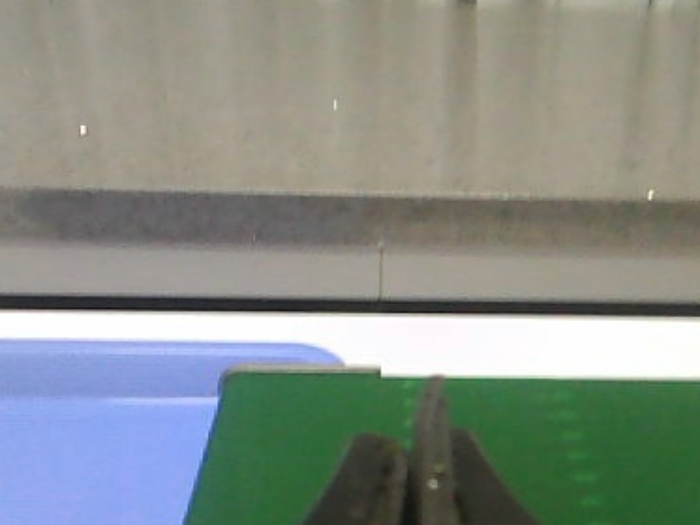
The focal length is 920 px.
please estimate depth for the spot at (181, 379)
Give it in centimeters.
54.2 cm.
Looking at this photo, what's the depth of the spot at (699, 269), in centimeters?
62.1 cm.
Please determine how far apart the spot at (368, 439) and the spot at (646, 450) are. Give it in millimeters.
322 mm.
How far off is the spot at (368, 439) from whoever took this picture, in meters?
0.114 m.
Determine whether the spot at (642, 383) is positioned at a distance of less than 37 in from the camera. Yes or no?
Yes.
